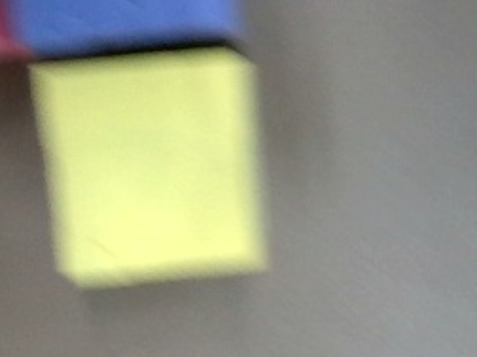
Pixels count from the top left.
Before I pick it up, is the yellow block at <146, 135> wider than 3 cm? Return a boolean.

true

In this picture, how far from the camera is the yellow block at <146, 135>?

21.8 cm

